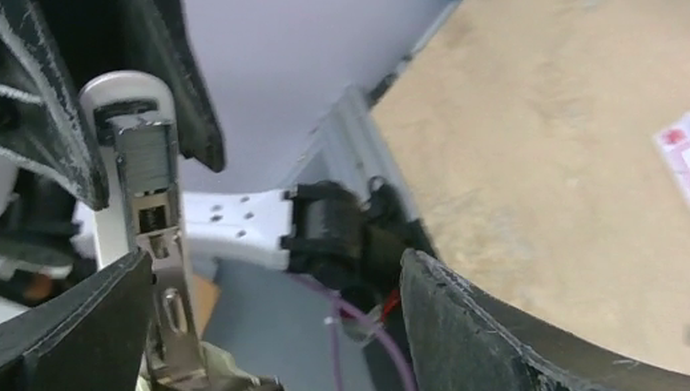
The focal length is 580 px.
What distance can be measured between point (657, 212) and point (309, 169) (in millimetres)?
485

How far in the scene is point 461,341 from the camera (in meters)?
0.105

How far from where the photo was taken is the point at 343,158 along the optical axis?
2.518 feet

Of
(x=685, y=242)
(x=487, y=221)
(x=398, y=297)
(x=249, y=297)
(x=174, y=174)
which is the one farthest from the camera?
(x=249, y=297)

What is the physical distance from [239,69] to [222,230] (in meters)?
0.306

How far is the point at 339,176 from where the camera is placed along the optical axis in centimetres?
76.2

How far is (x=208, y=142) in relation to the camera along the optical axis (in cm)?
16.8

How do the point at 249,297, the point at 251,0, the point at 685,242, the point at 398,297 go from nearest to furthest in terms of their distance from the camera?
1. the point at 685,242
2. the point at 398,297
3. the point at 251,0
4. the point at 249,297

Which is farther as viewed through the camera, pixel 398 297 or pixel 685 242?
pixel 398 297

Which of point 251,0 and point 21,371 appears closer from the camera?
point 21,371

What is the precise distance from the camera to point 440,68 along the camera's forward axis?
67.8cm

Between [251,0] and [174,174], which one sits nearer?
[174,174]

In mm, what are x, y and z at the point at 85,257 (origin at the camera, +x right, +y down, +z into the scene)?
(-243, 58, 518)

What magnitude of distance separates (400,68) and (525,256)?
34.4 cm

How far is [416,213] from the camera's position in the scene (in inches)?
25.03

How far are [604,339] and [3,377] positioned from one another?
1.451 feet

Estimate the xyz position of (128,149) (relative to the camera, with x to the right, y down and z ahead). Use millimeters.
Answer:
(-58, -12, 150)

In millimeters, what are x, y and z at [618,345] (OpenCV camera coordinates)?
(191, 105, 429)

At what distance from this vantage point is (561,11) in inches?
22.21

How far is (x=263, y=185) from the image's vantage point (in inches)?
35.23

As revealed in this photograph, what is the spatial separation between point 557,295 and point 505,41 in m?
0.270

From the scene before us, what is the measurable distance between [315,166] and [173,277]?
67.5 cm

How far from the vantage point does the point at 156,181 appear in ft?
0.501
